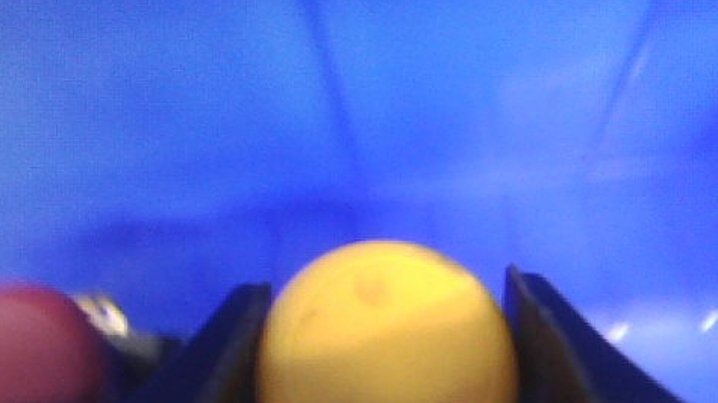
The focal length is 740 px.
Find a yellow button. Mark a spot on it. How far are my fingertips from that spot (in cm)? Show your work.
Where the fingertips would meet: pixel (393, 335), depth ≈ 11.7 cm
Yellow button: pixel (387, 361), depth ≈ 9.5 cm
Forward = object depth - fingertip depth = 9.5 - 11.7 = -2.2 cm
Right of the fingertips ≈ -0.1 cm
Down from the fingertips ≈ -0.3 cm
Distance = sqrt(forward^2 + right^2 + down^2) = sqrt((-2.2)^2 + (-0.1)^2 + (-0.3)^2) = 2.2 cm
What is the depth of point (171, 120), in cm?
16.9
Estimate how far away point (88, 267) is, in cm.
20.9
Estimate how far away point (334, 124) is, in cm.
18.0
